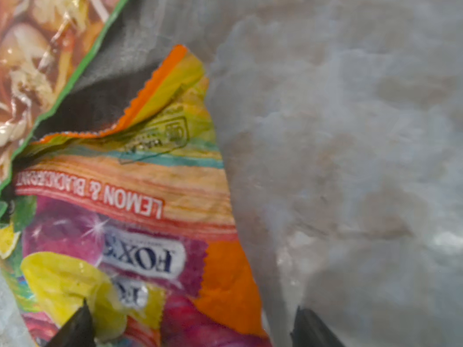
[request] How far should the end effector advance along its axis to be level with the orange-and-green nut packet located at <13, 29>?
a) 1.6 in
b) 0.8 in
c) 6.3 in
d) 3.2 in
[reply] a) 1.6 in
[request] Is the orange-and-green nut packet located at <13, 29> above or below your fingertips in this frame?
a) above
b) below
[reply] a) above
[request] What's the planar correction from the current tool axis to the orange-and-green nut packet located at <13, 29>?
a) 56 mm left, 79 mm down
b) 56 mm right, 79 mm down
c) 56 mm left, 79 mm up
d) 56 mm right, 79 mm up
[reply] c) 56 mm left, 79 mm up
